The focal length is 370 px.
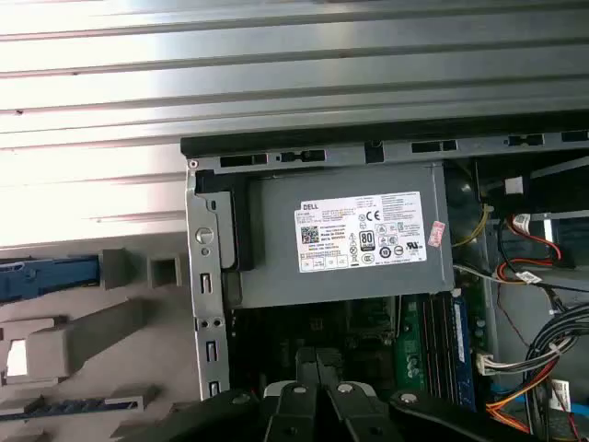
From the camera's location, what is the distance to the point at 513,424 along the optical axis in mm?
318

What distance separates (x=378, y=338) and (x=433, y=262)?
0.518ft

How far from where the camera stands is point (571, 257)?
28.7 centimetres

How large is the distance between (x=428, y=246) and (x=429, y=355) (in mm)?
182

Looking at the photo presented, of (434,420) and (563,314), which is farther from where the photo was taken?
(563,314)

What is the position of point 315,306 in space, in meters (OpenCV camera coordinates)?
(0.022, 0.077, 0.350)

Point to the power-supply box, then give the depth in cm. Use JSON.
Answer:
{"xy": [350, 239], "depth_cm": 22.0}

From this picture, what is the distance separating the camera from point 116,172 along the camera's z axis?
377 millimetres

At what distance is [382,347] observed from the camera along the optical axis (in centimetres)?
35.5

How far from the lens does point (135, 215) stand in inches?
14.81

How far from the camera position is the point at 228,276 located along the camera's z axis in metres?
0.214

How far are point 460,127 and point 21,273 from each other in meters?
0.290

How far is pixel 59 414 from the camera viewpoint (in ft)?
1.091

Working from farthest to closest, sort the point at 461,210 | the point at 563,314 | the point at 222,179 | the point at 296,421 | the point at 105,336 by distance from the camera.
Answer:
the point at 461,210 > the point at 563,314 > the point at 105,336 > the point at 222,179 > the point at 296,421

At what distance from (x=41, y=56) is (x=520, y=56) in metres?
0.512

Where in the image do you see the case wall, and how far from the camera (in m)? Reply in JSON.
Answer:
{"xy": [207, 305], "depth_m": 0.204}

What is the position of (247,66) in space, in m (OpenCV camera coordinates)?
(-0.048, -0.167, 0.384)

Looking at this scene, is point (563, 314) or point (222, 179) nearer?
point (222, 179)

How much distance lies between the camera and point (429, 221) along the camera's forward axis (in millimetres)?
221
